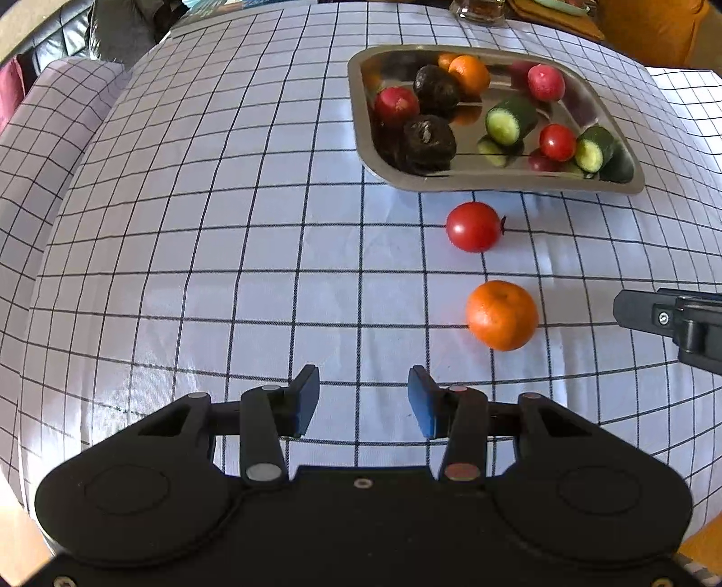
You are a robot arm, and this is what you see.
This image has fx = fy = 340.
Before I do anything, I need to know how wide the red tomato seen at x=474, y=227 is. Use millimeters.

34 millimeters

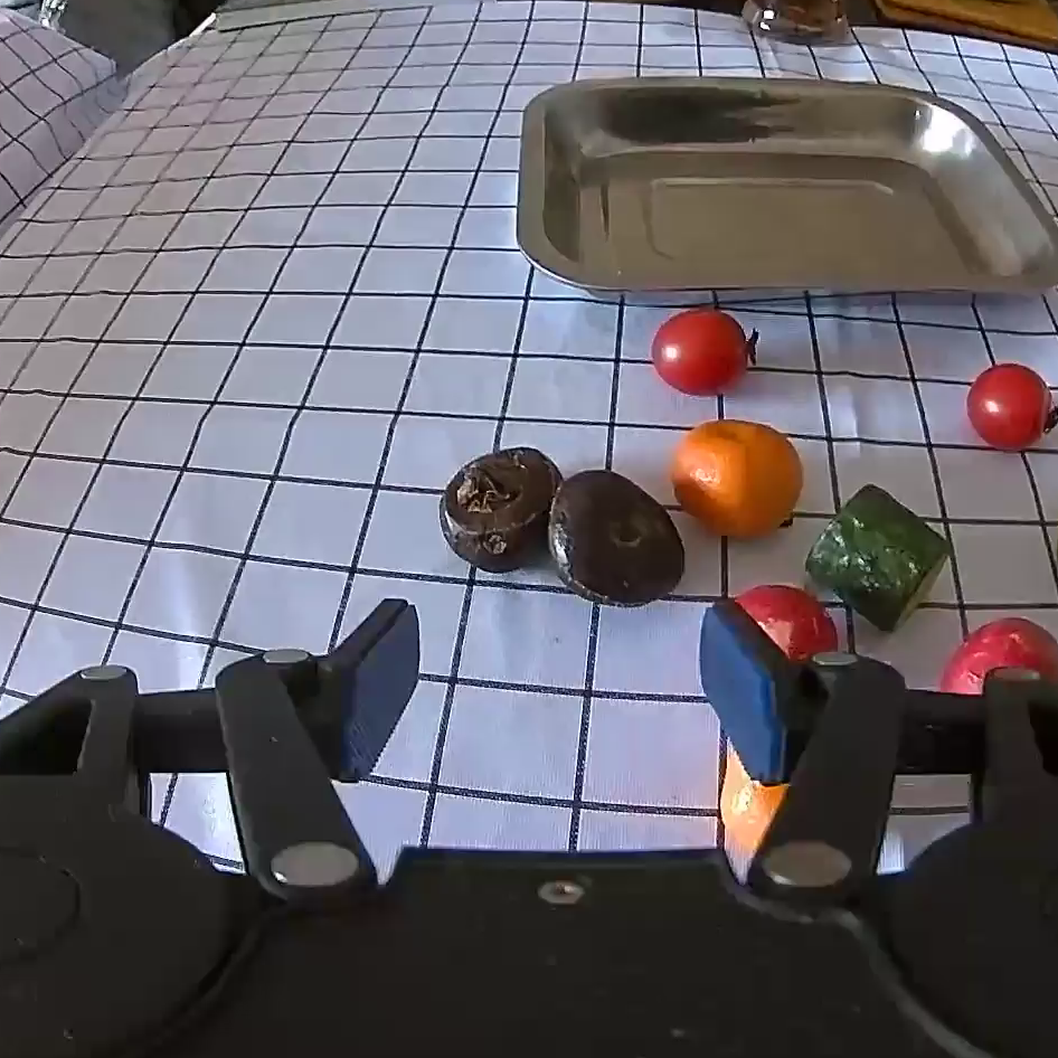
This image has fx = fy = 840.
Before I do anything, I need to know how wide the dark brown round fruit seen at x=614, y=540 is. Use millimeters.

41 millimeters

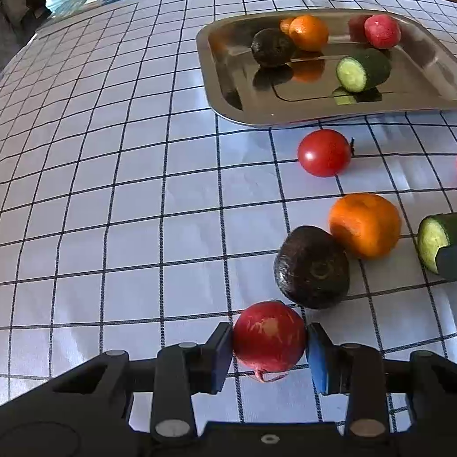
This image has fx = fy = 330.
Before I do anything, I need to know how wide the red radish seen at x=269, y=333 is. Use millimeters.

33 millimeters

